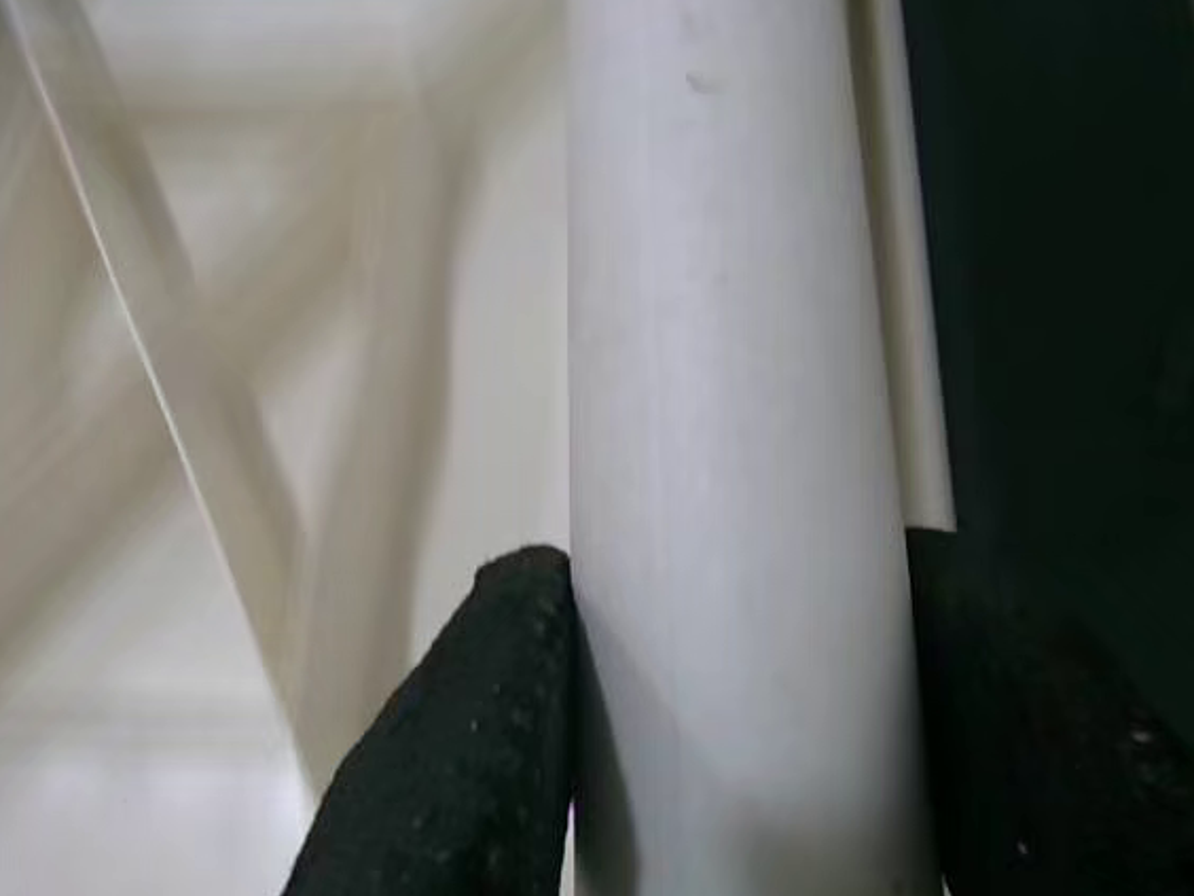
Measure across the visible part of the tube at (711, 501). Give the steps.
True size ≈ 3.2 cm
Edge pixels: (571, 516), (895, 483)
Size in pixels = sqrt((895 - 571)^2 + (516 - 483)^2) = 326 px
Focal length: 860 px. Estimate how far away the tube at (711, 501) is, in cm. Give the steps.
Distance from the camera = focal length * true size / size in pixels = 860 * 3.2 / 326 = 8.4 cm
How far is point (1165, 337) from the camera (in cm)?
19.7
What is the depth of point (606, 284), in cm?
8.9
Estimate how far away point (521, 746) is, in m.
0.067
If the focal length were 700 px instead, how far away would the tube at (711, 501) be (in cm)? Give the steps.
Distance from the camera = focal length * true size / size in pixels = 700 * 3.2 / 326 = 6.9 cm
